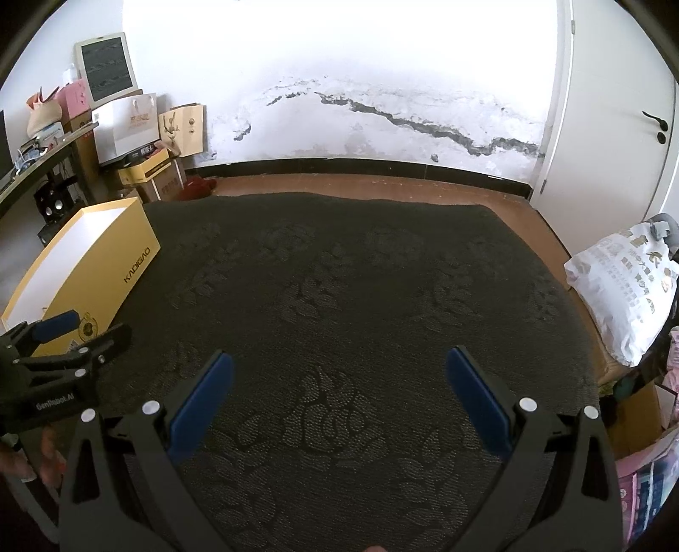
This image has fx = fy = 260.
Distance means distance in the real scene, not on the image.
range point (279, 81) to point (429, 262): 144 centimeters
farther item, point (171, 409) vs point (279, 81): Point (279, 81)
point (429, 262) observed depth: 35 centimeters
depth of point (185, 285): 32 centimeters
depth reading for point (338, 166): 152 centimeters
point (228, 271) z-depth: 34 centimeters
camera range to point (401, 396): 22 centimeters
